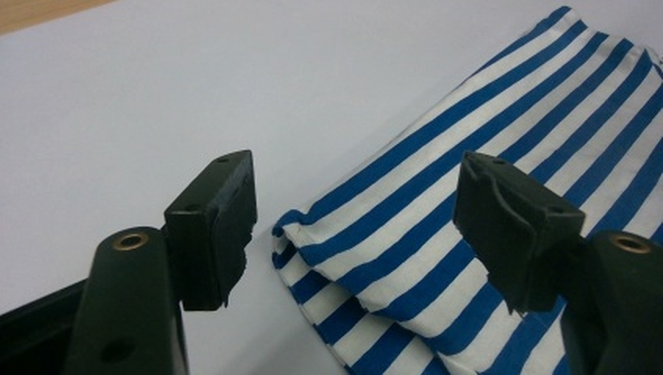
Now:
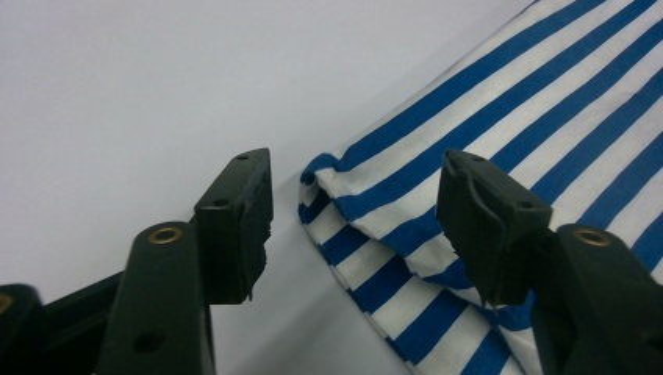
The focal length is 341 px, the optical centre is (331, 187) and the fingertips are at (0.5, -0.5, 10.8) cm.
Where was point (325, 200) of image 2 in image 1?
[293, 249]
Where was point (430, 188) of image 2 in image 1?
[383, 235]
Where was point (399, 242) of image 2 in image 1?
[351, 283]
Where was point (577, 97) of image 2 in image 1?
[508, 154]
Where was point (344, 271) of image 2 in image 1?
[310, 308]
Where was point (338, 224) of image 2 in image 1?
[305, 269]
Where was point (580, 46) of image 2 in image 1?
[511, 110]
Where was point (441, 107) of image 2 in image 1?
[392, 166]
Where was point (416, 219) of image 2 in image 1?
[369, 263]
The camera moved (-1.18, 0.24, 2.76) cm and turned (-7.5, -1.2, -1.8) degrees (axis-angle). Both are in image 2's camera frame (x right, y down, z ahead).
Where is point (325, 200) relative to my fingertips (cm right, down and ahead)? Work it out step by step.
Same point in image 1: (293, 249)
Lens distortion: small
Without the rotation = (293, 249) rotated by (7.5, 1.2, 1.8) degrees = (300, 203)
Disparity in x = 300 - 325 = -25 px
Pixels from centre = 300 - 331 = -31 px
Depth = (focal length × move right - pixels from centre × move ahead) / disparity = (341 × (-1.18) - (-31) × 2.76) / (-25) = (-402.38 - (-85.56)) / (-25) = -316.82 / (-25) = 12.7 cm
Right of the camera = (x - centre x) × depth / focal length = (325 - 331) × 12.7 / 341 = -0.2 cm
Down from the camera = (y - centre y) × depth / focal length = (200 - 187) × 12.7 / 341 = 0.5 cm
From the fingertips = (right, down, depth) - fingertips = (-0.2, 0.5, 12.7) - (0.5, -0.5, 10.8) = (-0.7, 1.0, 1.9) cm
Would closing now pinch that exact spot? maybe
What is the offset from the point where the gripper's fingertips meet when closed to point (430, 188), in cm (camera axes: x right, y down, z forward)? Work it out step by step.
Same point in image 1: (383, 235)
Lens distortion: small
Without the rotation = (383, 235) rotated by (7.5, 1.2, 1.8) degrees = (389, 192)
Disparity in x = 389 - 430 = -41 px
Pixels from centre = 389 - 331 = 58 px
Depth = (focal length × move right - pixels from centre × move ahead) / disparity = (341 × (-1.18) - 58 × 2.76) / (-41) = (-402.38 - 160.08) / (-41) = -562.46 / (-41) = 13.7 cm
Right of the camera = (x - centre x) × depth / focal length = (430 - 331) × 13.7 / 341 = 4.0 cm
Down from the camera = (y - centre y) × depth / focal length = (188 - 187) × 13.7 / 341 = 0.0 cm
From the fingertips = (right, down, depth) - fingertips = (4.0, 0.0, 13.7) - (0.5, -0.5, 10.8) = (3.5, 0.5, 2.9) cm
Would closing now pinch that exact spot? no
